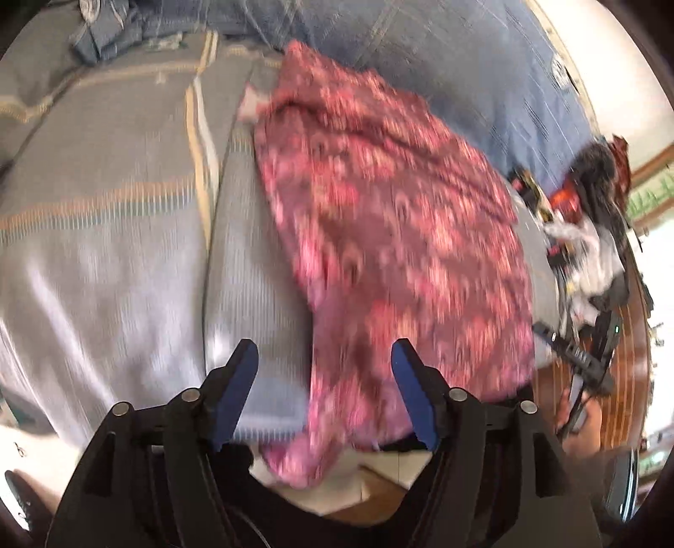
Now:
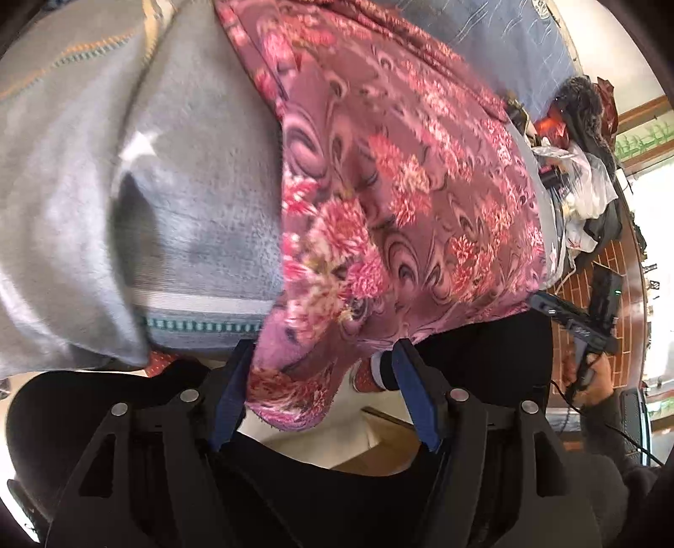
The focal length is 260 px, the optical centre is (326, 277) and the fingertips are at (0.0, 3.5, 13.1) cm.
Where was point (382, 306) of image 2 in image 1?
[372, 422]
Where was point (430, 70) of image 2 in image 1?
[444, 192]
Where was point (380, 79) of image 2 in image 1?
[393, 239]
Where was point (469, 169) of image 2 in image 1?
[462, 303]
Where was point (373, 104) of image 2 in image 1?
[382, 275]
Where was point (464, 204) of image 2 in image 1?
[448, 339]
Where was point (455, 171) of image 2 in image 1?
[446, 313]
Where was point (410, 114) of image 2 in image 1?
[413, 271]
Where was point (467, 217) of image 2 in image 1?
[447, 353]
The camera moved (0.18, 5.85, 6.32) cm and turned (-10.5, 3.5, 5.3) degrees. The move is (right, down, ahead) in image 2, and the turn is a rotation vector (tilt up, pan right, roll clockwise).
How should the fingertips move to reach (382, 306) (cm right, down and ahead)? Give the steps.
Match in image 1: (372, 422)
Lens distortion: too large to triangulate
Estimated depth: about 11.8 cm
Right of the camera = (x - centre x) * depth / focal length = (382 - 326) * 11.8 / 260 = 2.5 cm
Down from the camera = (y - centre y) * depth / focal length = (306 - 277) * 11.8 / 260 = 1.3 cm
From the fingertips = (right, down, depth) - fingertips = (2.5, 1.3, 11.8) - (0.0, 3.5, 13.1) = (2.5, -2.2, -1.3) cm
Between the fingers? no
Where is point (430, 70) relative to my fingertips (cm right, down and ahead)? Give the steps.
Match in image 1: (444, 192)
Lens distortion: too large to triangulate
Estimated depth: about 18.2 cm
Right of the camera: about 10.4 cm
Down from the camera: about -20.7 cm
From the fingertips = (right, down, depth) - fingertips = (10.4, -20.7, 18.2) - (0.0, 3.5, 13.1) = (10.4, -24.2, 5.1) cm
Between the fingers? no
